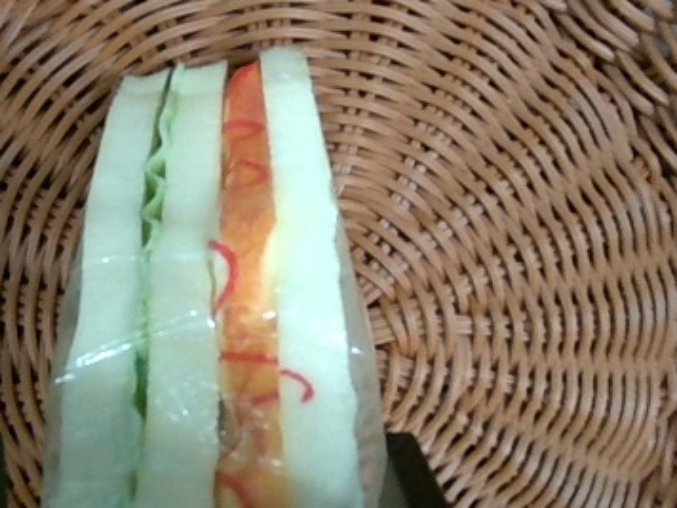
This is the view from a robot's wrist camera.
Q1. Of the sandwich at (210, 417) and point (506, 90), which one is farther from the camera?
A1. point (506, 90)

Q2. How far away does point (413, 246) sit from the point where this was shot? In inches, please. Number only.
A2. 8.0

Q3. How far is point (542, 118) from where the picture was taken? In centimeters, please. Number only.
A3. 20.5

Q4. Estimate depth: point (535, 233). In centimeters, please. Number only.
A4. 20.7

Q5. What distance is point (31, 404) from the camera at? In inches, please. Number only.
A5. 7.6

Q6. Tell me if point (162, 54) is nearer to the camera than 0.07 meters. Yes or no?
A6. no

